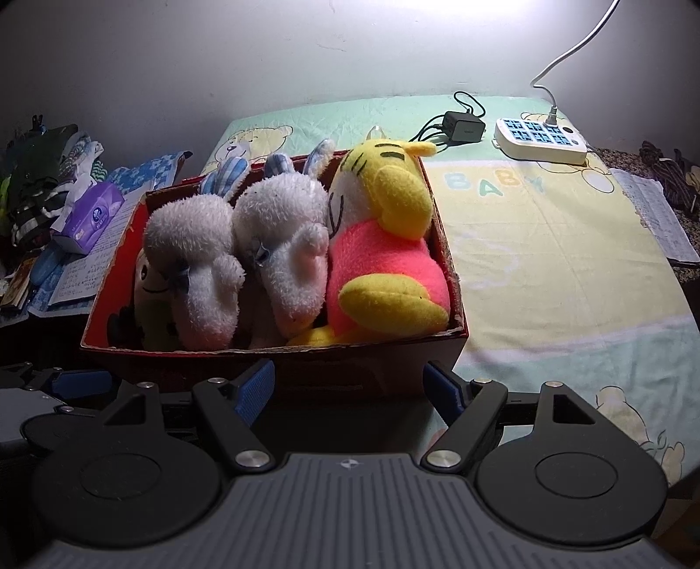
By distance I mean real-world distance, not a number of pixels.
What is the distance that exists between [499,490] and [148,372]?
0.24 meters

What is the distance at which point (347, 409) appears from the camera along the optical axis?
277mm

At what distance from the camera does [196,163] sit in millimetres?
743

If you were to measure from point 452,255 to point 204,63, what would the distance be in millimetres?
638

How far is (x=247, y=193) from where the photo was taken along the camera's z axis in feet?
0.75

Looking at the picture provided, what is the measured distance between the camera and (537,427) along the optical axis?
64mm

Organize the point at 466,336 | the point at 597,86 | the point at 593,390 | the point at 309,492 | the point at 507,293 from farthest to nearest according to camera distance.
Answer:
the point at 597,86 → the point at 507,293 → the point at 593,390 → the point at 466,336 → the point at 309,492

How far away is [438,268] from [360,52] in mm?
582

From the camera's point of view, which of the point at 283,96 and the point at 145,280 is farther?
the point at 283,96

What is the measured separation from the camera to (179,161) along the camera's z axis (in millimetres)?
607

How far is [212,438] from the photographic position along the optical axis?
0.07 meters

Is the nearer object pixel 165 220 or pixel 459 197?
pixel 165 220

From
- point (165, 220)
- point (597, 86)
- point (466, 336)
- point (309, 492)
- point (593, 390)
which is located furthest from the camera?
point (597, 86)

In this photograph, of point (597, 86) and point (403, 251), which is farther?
point (597, 86)

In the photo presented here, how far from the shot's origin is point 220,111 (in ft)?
2.09

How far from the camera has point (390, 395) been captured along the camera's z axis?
0.26 metres

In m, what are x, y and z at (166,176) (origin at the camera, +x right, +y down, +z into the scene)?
(-0.384, -0.222, 0.573)

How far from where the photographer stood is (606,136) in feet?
2.13

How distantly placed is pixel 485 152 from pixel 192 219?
46.8cm

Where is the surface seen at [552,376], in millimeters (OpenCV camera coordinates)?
(198, 91, 269)

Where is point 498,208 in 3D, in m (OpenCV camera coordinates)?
(0.199, -0.101, 0.403)

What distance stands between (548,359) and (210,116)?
0.79 metres

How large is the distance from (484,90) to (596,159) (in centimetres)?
29.9
